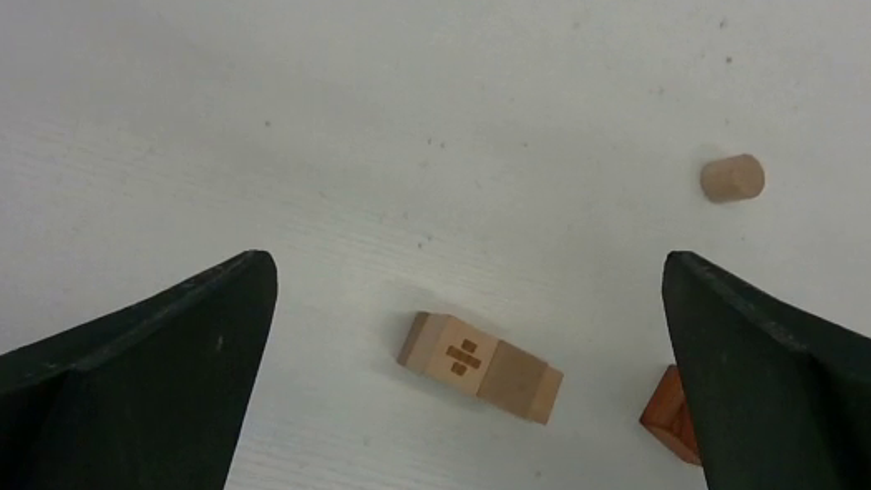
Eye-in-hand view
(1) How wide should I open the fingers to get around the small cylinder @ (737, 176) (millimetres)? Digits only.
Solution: 28
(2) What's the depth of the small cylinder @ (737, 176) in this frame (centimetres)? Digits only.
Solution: 42.3
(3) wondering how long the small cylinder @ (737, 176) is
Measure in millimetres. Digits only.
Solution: 40
